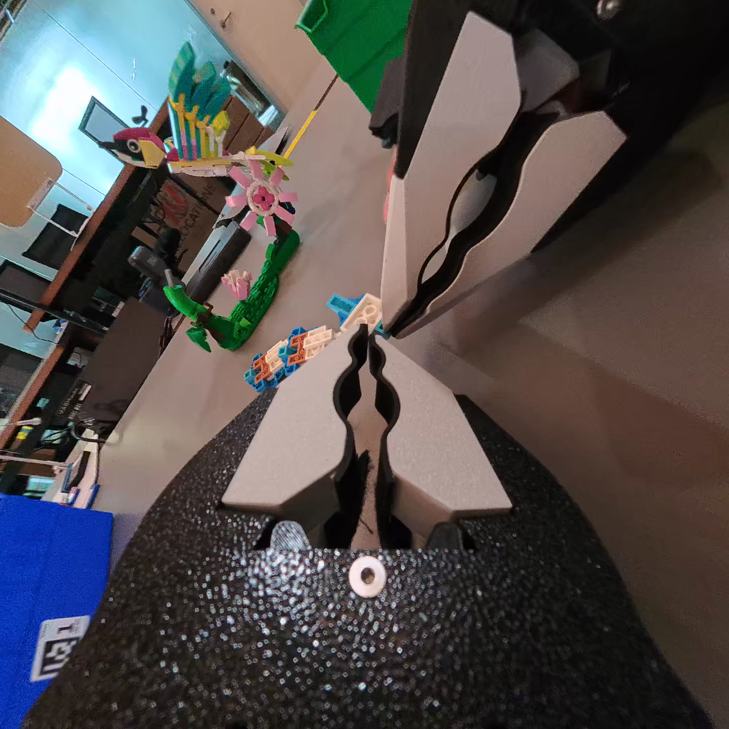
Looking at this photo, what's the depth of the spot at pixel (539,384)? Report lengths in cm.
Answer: ~12 centimeters
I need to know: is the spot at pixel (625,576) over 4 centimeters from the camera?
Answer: Yes
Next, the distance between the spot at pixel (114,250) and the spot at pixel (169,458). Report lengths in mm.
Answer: ~1563 millimeters
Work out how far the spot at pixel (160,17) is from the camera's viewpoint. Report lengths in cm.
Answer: ~270 centimeters
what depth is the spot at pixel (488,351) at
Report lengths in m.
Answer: ~0.14 meters
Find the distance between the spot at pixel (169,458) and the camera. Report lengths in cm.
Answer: ~32 centimeters
